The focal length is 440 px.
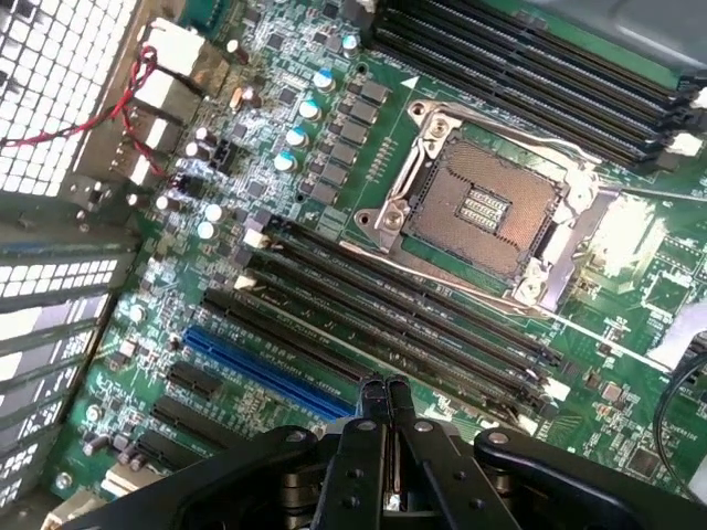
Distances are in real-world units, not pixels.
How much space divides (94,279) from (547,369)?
206mm

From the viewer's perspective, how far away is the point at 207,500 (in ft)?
0.264

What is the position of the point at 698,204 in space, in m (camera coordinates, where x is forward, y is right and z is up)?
(0.191, 0.154, 0.029)

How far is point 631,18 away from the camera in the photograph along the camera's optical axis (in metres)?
0.175

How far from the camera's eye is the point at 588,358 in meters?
0.200

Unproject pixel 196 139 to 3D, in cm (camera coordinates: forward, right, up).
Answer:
(20.9, -7.6, 6.3)

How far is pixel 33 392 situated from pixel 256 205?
0.431ft

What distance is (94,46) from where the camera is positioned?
16.2cm

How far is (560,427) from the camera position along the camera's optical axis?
0.203 m

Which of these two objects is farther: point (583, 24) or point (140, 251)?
point (140, 251)

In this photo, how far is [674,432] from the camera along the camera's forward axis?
198mm

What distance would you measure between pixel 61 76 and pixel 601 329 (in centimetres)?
24.3

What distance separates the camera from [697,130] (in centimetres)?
17.5

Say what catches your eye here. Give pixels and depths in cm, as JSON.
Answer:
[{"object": "bare processor socket", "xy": [481, 210], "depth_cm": 20.0}]

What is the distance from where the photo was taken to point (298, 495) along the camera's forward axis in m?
0.098

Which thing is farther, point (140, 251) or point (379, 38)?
point (140, 251)

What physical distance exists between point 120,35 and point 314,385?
17.2 cm

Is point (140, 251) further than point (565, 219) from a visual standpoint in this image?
Yes
